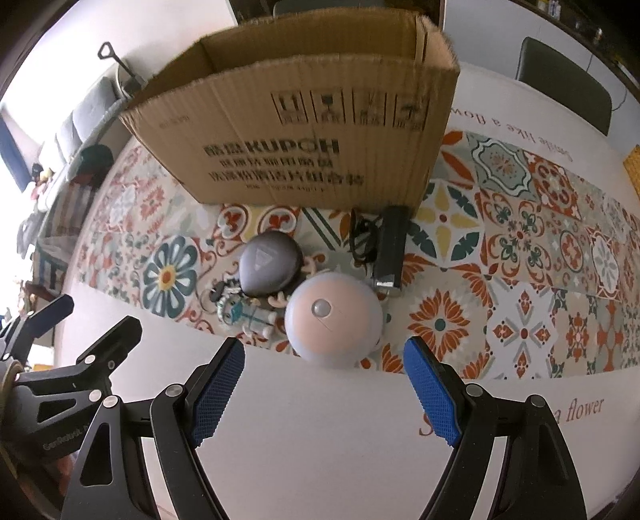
Can you see whether pixel (422, 446) or pixel (509, 138) is farther from the camera? Tell me briefly.
The more distant is pixel (509, 138).

Does the camera see pixel (334, 393) from a shorter distance than pixel (211, 374)?
No.

Between pixel (114, 280) and pixel (264, 463), which is nearer the lens? Tell me briefly.
Pixel (264, 463) is closest.

Between pixel (422, 446) and pixel (190, 245), what's the distance, in centimetres? Roughly is fine. Tell me briefly.
About 30 centimetres.

Is pixel (190, 245) out past 51 centimetres from the camera?
No.

Based on this photo, what's the distance between pixel (509, 138) and pixel (264, 463), in centimetres? Roughly is fine. Tell me briefly.
It's about 48 centimetres.

